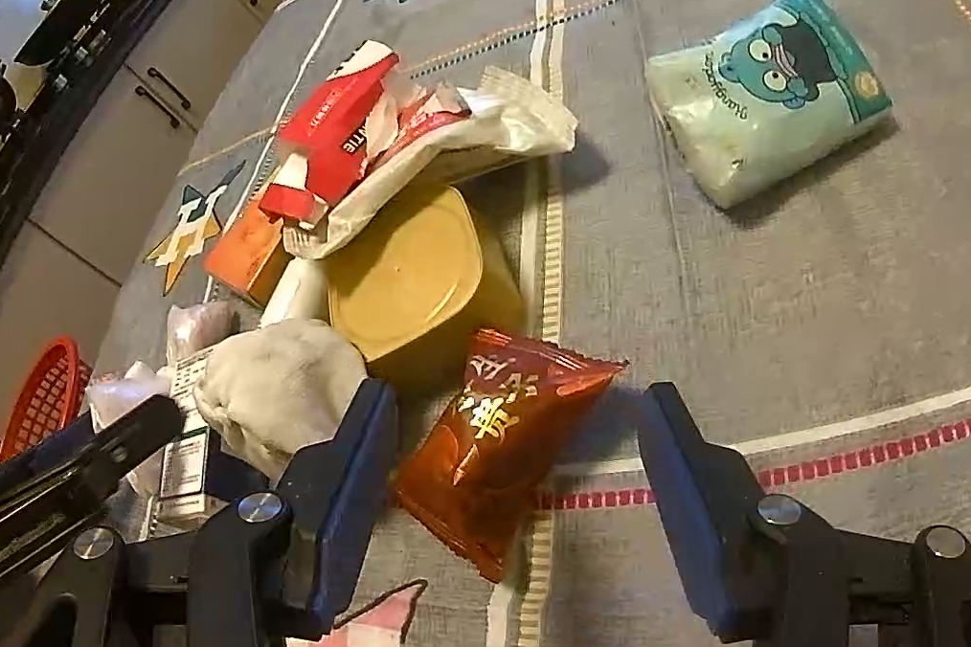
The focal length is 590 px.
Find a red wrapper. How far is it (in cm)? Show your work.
Position in the image: (528, 393)
Edge pixels: (447, 408), (550, 467)
Span in pixels = √((550 - 447)² + (467 - 408)²) = 119 px
Physical span ≈ 3.3 cm
Depth = focal length × physical span / span in pixels = 590 × 3.3 / 119 = 16.4 cm
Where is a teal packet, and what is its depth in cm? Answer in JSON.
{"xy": [783, 87], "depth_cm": 17.2}
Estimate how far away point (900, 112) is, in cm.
17.8
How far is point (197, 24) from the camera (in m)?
1.156
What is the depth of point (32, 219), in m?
0.754
